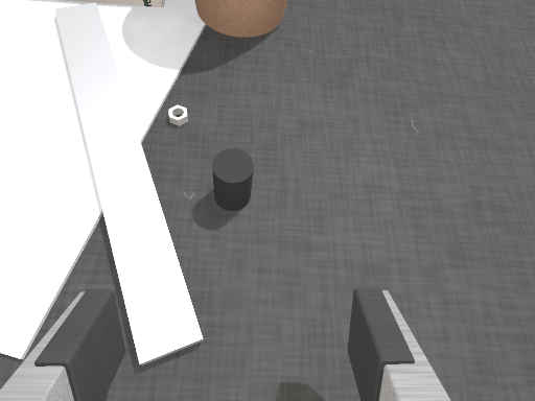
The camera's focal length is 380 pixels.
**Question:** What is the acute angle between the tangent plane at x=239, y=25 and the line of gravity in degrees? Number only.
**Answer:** 8

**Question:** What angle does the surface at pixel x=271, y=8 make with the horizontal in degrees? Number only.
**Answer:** 84

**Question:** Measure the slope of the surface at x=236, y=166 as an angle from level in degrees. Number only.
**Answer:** 0

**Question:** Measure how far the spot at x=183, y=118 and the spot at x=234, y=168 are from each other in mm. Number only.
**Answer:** 59

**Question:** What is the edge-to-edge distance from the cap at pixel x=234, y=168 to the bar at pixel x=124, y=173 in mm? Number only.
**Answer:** 26

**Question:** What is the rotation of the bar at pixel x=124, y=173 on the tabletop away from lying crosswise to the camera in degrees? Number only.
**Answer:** 67

